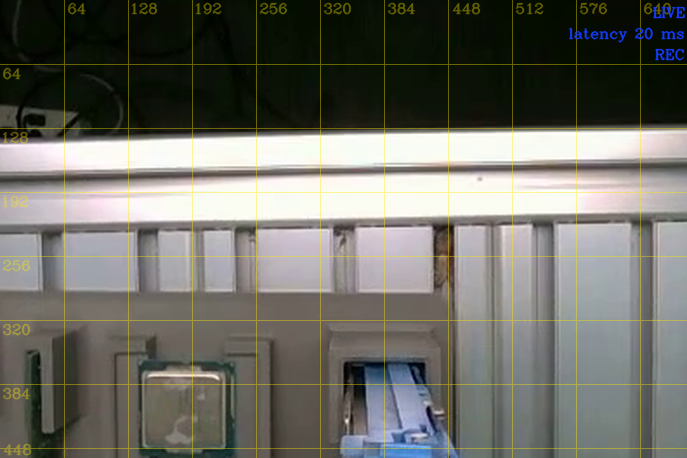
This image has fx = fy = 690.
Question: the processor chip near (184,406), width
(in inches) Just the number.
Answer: 1.4

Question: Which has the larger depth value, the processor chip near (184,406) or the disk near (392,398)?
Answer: processor chip

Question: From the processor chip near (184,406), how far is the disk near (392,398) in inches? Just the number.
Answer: 4.0

